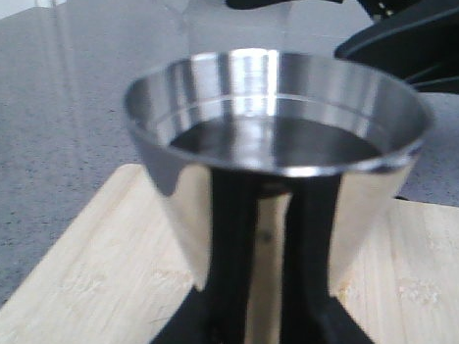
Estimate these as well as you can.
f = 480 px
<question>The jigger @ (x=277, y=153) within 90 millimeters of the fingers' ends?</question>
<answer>yes</answer>
